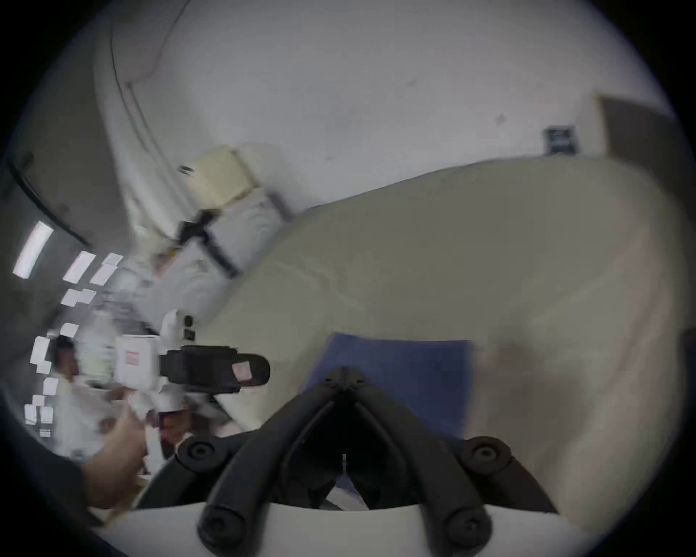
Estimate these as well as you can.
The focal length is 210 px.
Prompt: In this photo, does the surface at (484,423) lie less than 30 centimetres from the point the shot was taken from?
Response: Yes

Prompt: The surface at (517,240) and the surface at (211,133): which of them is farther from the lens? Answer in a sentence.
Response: The surface at (211,133) lies farther out.

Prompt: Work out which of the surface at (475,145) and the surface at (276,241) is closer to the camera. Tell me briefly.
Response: The surface at (475,145), by the look of it.

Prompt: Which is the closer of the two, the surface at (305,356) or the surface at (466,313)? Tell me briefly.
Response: The surface at (466,313), it seems.

